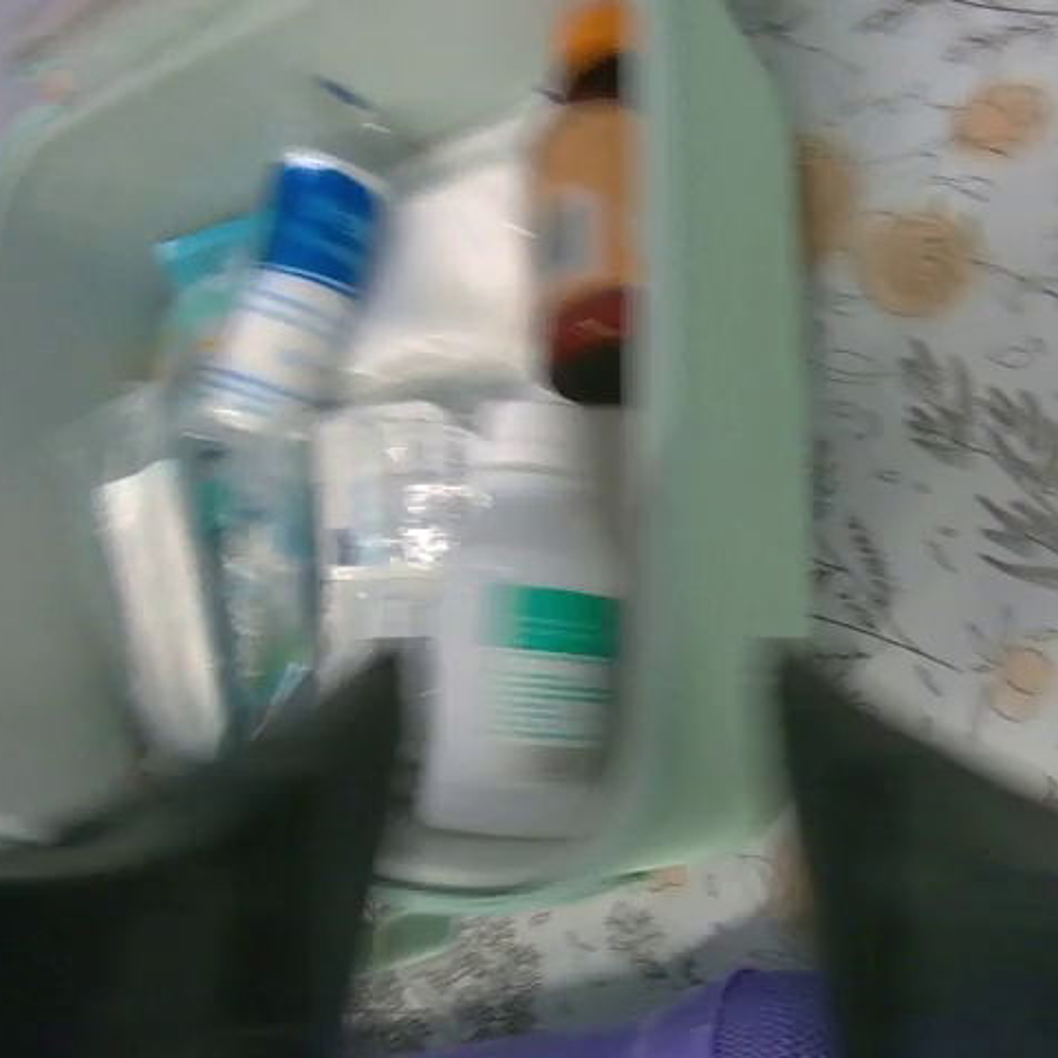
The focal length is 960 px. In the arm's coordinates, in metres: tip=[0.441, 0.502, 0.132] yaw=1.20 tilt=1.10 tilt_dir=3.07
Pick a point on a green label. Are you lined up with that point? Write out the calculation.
Green label: pixel (541, 618)
Spot straight below the gripper: (657, 658)
Gap right in the image ≈ -0.040 m
Gap up in the image ≈ 0.010 m
Image right, in the arm's axes = (cos(yaw), sin(yaw)) = (cos(1.20), sin(1.20)) = (0.362, 0.932)
Image up, in the arm's axes = (-sin(yaw), cos(yaw)) = (-0.932, 0.362)
Move = gap right × image right + gap up × image up = -0.040 × (0.362, 0.932) + 0.010 × (-0.932, 0.362) = (-0.024, -0.034) m
New position = tip + move = (0.441, 0.502) + (-0.024, -0.034) = (0.417, 0.468) m
Distance to move = √((-0.024)² + (-0.034)²) = 0.042 m
Lined up (within 0.02 m)? 0.042 ≥ 0.02, so no
